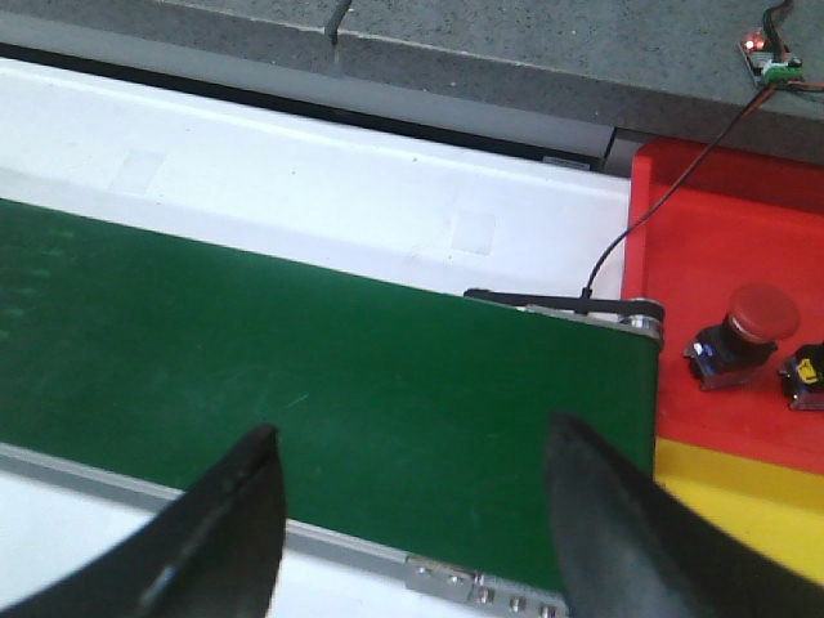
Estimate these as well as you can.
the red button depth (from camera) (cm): 35.8
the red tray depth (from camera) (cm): 48.7
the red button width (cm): 3.7
